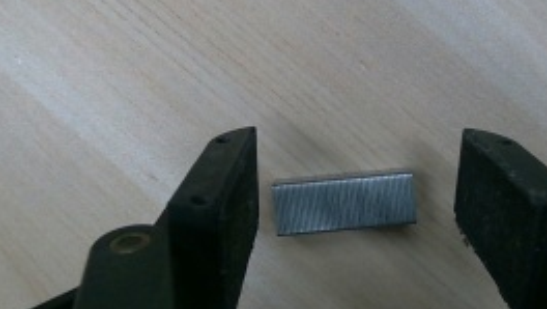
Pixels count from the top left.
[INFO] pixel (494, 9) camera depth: 0.109 metres
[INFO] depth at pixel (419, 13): 0.112 metres
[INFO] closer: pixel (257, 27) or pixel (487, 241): pixel (487, 241)
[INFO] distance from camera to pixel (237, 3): 0.117 metres
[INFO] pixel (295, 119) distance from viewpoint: 0.117 metres
